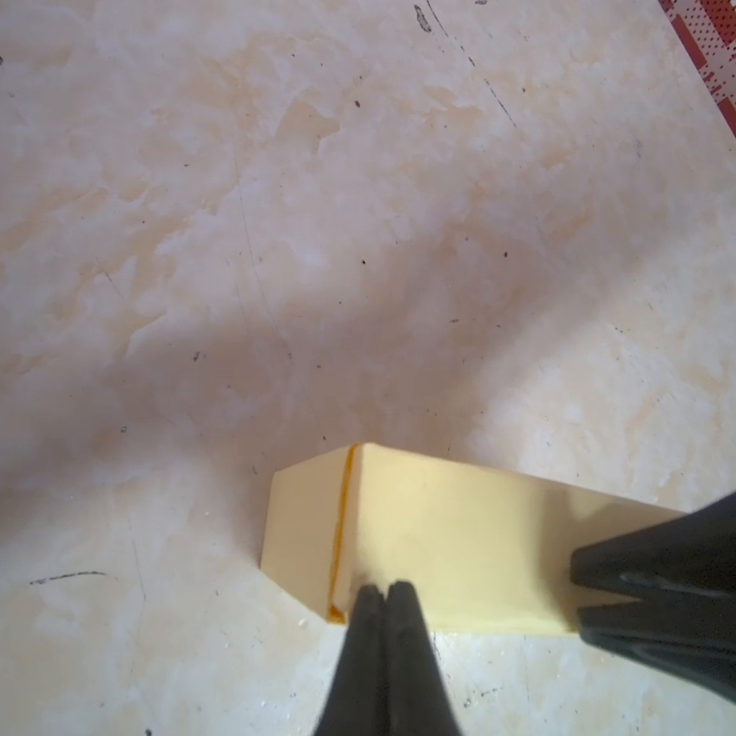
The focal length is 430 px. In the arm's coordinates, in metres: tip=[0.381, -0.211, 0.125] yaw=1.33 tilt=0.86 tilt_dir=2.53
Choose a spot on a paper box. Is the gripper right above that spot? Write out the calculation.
Paper box: pixel (460, 537)
Where the gripper would land: (280, 564)
Gap right in the image: about 0.026 m
Gap up in the image: about 0.014 m
Image right, in the arm's axes = (cos(yaw), sin(yaw)) = (cos(1.33), sin(1.33)) = (0.238, 0.971)
Image up, in the arm's axes = (-sin(yaw), cos(yaw)) = (-0.971, 0.238)
Move = gap right * image right + gap up * image up = 0.026 * (0.238, 0.971) + 0.014 * (-0.971, 0.238) = (-0.007, 0.029) m
Goal = tip + move = (0.381, -0.211) + (-0.007, 0.029) = (0.374, -0.182) m
Length of the move = sqrt((-0.007)^2 + 0.029^2) = 0.030 m
Lined up (within 0.02 m)? 0.030 >= 0.02, so no
